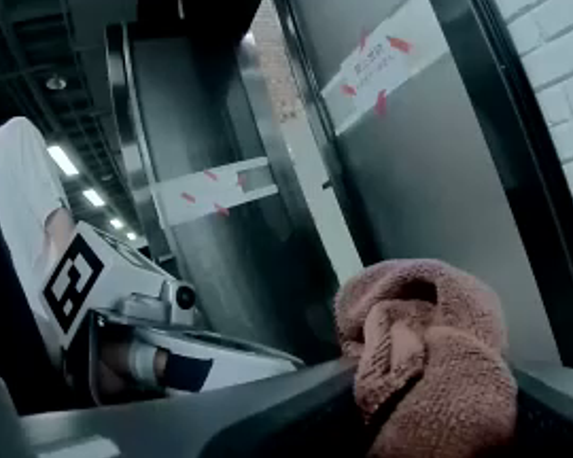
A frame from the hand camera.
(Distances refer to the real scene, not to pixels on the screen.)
Input: How far is the spot at (162, 189) away from the spot at (219, 130)?
Output: 0.50 meters
Input: How far apart, point to point, are the spot at (202, 81) and the spot at (247, 143)?
Output: 0.51 meters
Input: Which is more close to camera, the spot at (366, 232) or the spot at (162, 189)?
Output: the spot at (366, 232)
Input: I'd like the distance from the camera to the spot at (240, 189).
Output: 2.09 meters
Input: depth of the spot at (247, 143)
Output: 2.15 meters
